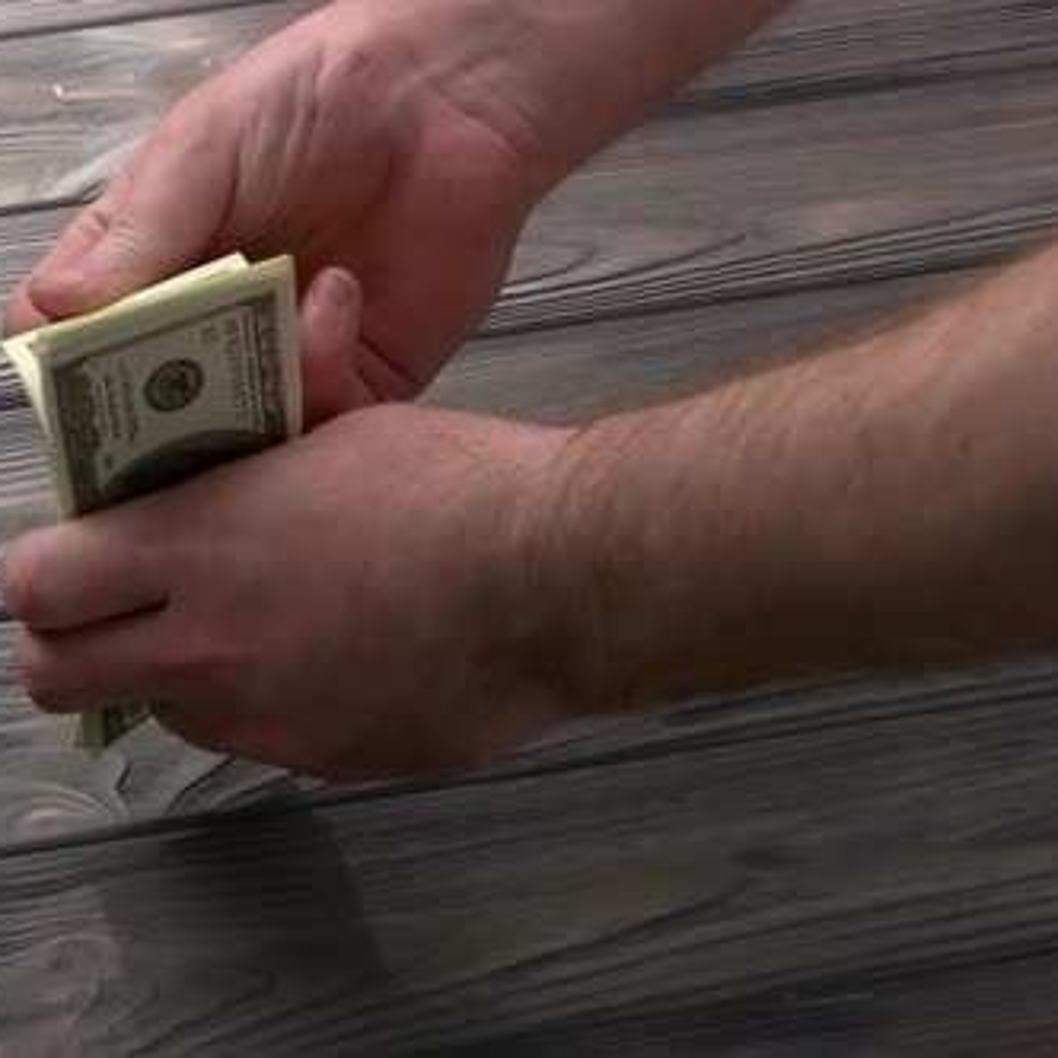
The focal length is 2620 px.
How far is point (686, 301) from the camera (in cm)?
87.9
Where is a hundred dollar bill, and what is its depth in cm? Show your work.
Pixel: (164, 396)
Edges: (74, 740), (240, 256)
Span in the image = √((240 − 74)² + (740 − 256)²) = 512 px
Physical span ≈ 12.8 cm
Distance = focal length × physical span ÷ span in the image = 2620 × 12.8 ÷ 512 = 65.5 cm
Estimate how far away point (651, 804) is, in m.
0.757
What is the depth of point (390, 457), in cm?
66.0
